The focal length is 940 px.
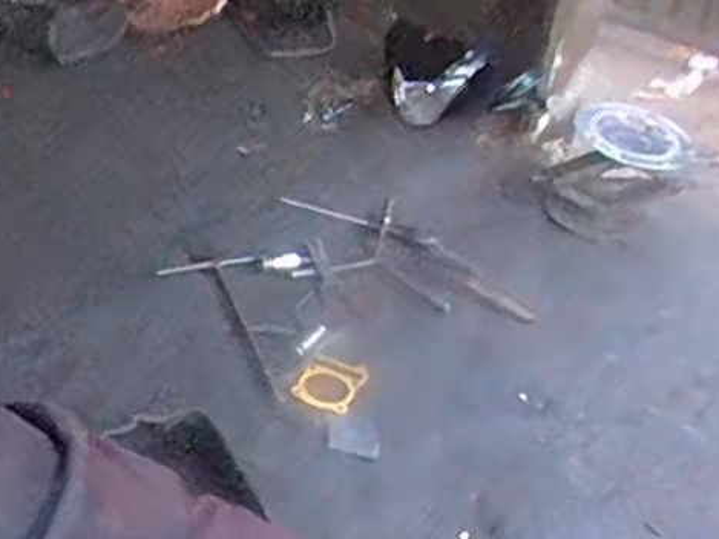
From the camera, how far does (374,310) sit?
1415 millimetres

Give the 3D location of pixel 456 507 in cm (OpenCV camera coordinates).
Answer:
(12.2, 30.0, 118.1)

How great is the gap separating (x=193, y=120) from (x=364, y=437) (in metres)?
0.72

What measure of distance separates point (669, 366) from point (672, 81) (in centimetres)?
123.2

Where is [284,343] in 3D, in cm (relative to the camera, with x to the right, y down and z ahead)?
(-10.9, 10.8, 136.1)

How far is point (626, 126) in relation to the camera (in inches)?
63.65

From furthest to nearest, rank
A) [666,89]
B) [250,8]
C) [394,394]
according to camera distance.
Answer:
[666,89] → [250,8] → [394,394]

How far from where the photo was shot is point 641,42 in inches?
93.21

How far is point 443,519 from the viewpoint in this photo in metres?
1.18

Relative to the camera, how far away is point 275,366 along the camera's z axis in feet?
4.37

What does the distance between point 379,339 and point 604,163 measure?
1.710 ft

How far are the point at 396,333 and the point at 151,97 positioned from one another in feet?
2.08

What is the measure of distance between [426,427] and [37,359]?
526 mm

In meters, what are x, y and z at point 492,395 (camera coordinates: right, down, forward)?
(0.198, 0.188, 1.394)

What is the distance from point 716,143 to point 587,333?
61.3 centimetres

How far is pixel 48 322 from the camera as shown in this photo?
1.25 metres

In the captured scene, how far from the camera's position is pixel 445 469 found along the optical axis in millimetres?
1205

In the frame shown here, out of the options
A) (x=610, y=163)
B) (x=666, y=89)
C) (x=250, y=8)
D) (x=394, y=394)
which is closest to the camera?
(x=394, y=394)

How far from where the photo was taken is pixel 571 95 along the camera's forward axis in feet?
5.53

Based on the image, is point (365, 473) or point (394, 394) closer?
point (365, 473)

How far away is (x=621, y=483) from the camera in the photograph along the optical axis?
124.2 cm

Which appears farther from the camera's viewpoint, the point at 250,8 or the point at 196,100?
the point at 250,8

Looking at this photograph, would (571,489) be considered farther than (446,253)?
No
